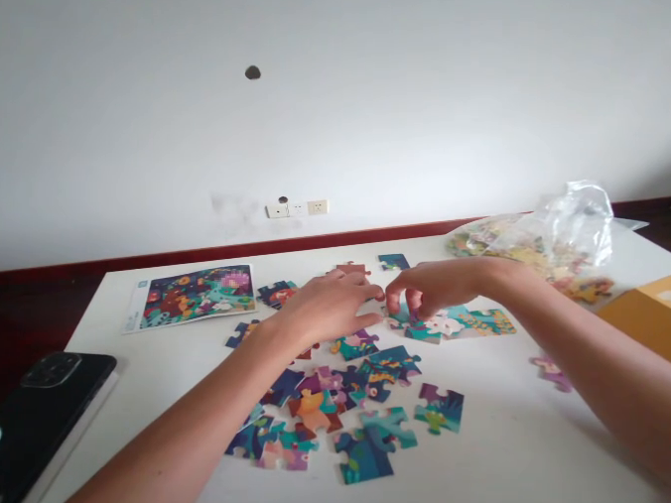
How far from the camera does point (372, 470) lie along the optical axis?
10.08 inches

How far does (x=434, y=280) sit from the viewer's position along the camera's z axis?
12.22 inches

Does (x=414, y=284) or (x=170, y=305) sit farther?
(x=170, y=305)

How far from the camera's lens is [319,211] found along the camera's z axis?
139.5 centimetres

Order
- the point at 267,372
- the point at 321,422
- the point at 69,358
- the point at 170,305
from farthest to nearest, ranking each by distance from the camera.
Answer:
the point at 170,305 → the point at 69,358 → the point at 321,422 → the point at 267,372

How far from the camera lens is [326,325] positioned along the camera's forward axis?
302 mm

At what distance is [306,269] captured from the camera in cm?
48.7

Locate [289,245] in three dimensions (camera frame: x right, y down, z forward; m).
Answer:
(-0.240, -0.040, 1.616)

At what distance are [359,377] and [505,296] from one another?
0.19 metres

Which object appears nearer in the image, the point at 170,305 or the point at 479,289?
the point at 479,289

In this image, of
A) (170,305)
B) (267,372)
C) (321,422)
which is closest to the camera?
(267,372)

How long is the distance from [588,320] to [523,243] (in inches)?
10.00

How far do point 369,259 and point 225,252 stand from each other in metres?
1.18

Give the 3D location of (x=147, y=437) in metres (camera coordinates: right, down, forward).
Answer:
(-0.145, 0.189, 0.221)

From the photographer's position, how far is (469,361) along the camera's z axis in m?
0.35

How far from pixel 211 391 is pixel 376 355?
0.617 ft

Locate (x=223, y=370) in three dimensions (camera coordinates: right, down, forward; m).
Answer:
(-0.098, 0.138, 0.258)

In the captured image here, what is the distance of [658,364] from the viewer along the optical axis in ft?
0.75

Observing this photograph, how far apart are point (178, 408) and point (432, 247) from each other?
17.18 inches

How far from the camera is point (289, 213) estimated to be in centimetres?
137.3

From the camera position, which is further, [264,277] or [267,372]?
[264,277]

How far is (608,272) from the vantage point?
45.9cm

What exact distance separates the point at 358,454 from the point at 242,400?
0.13 metres
